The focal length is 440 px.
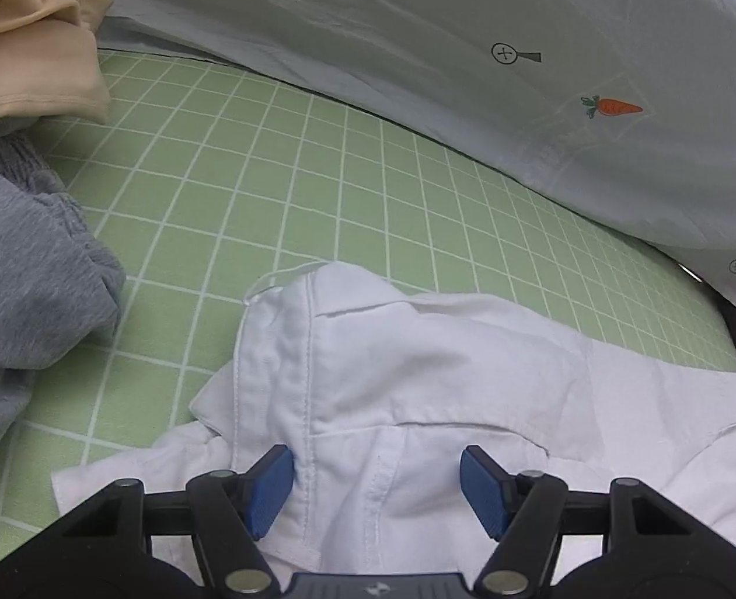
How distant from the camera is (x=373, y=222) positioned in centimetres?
31.9

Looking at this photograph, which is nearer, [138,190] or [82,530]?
[82,530]

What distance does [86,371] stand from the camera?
17.4 cm

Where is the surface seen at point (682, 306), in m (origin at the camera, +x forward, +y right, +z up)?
(0.512, 0.460, 0.004)

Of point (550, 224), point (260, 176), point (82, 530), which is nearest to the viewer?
point (82, 530)

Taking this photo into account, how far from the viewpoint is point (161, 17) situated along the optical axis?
338 mm

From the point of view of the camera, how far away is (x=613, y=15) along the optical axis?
297mm

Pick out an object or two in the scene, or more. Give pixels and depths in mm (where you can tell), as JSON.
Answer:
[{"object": "green grid mat", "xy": [272, 172], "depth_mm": 312}, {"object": "pale printed sheet", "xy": [494, 44], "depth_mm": 358}, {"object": "white shirt", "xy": [436, 371]}]

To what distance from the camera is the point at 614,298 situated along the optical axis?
0.417 metres

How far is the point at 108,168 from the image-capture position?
25.5cm

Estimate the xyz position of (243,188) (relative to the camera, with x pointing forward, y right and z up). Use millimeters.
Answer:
(290, -87, 80)

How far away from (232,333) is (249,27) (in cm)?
32.7

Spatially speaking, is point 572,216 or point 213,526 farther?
point 572,216

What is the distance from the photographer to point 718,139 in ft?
1.220

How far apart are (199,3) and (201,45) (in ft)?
0.159

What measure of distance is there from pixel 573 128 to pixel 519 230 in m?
0.151

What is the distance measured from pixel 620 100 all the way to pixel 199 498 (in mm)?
503

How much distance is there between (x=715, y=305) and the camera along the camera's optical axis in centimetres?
60.9
